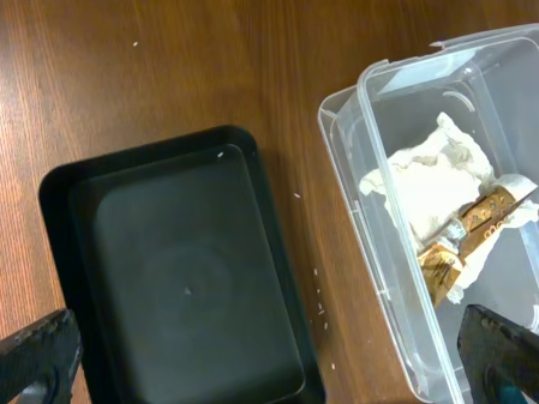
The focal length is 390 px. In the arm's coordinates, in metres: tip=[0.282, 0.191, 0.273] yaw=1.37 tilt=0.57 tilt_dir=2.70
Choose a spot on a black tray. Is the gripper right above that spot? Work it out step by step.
Black tray: pixel (174, 269)
Where the gripper would land: (228, 253)
Offset right in the image ≈ -0.050 m
Offset up in the image ≈ -0.014 m
Image right, in the arm's axes = (cos(yaw), sin(yaw)) = (cos(1.37), sin(1.37)) = (0.199, 0.980)
Image up, in the arm's axes = (-sin(yaw), cos(yaw)) = (-0.980, 0.199)
Move = offset right × image right + offset up × image up = -0.050 × (0.199, 0.980) + (-0.014) × (-0.980, 0.199) = (0.004, -0.052) m
Goal = tip + move = (0.282, 0.191) + (0.004, -0.052) = (0.286, 0.139) m
Length of the move = √(0.004² + (-0.052)²) = 0.052 m
Lined up (within 0.02 m)? 0.052 ≥ 0.02, so no
